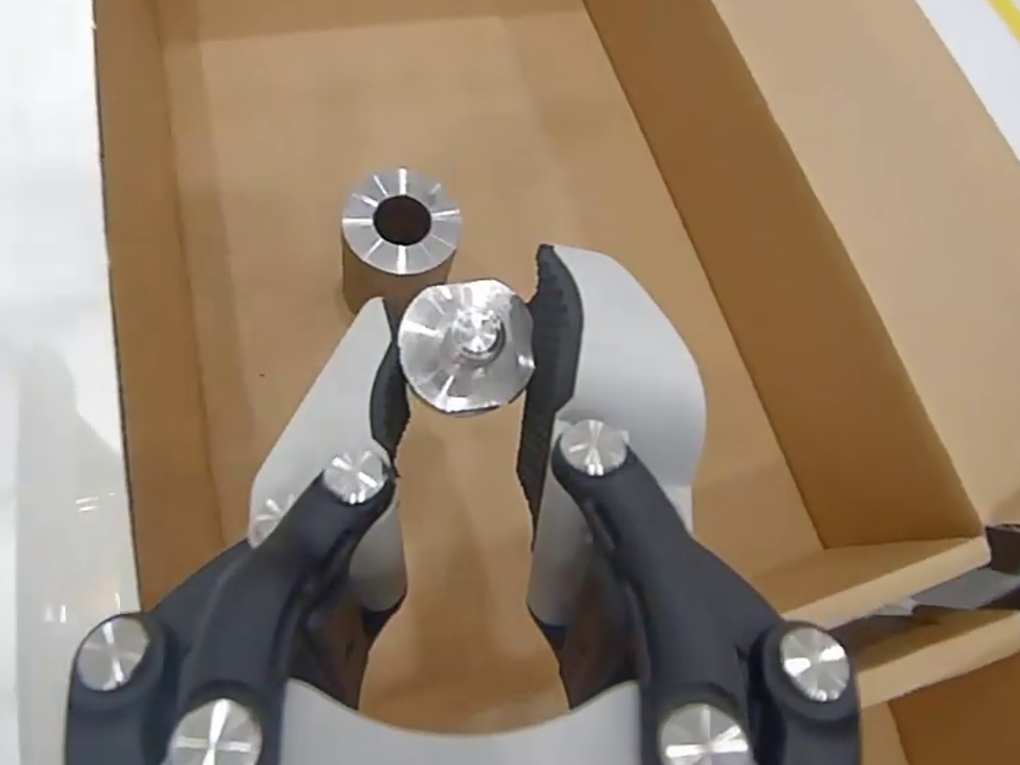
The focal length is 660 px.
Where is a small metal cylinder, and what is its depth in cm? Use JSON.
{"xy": [399, 218], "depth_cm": 21.1}
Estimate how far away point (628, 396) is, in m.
0.098
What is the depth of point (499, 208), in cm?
26.9
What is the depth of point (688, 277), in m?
0.269
